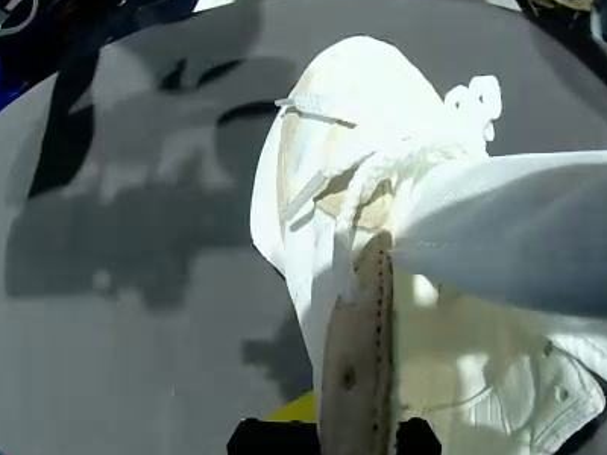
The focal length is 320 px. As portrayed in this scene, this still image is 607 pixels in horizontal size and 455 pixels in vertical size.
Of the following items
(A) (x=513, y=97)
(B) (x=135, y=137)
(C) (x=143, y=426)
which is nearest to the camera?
(C) (x=143, y=426)

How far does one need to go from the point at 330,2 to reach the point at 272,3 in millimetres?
66

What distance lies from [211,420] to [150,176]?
206 mm

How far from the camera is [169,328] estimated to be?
222 millimetres

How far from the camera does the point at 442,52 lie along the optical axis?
0.25 meters

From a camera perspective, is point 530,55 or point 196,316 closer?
point 196,316

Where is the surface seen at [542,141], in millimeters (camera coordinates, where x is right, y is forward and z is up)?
(200, 215, 84)

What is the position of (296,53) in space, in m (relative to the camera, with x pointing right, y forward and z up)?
(-0.012, 0.273, 0.165)

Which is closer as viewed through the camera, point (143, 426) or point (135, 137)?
point (143, 426)

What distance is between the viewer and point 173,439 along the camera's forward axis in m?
0.20

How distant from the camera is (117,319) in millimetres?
232

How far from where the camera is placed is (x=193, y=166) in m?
0.26

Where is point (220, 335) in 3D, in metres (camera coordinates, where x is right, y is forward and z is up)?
(-0.060, 0.214, -0.074)

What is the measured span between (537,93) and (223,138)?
29.1cm

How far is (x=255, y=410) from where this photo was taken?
19.6 cm

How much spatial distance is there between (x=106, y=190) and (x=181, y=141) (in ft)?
0.29

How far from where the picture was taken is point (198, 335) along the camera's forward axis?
0.710 ft

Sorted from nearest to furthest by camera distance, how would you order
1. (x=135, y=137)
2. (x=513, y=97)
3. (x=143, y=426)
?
(x=143, y=426)
(x=513, y=97)
(x=135, y=137)

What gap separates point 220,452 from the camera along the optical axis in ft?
0.62

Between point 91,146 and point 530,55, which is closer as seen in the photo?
point 530,55

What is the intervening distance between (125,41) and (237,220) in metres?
0.35

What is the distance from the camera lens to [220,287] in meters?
0.22

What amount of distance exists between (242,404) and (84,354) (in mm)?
165
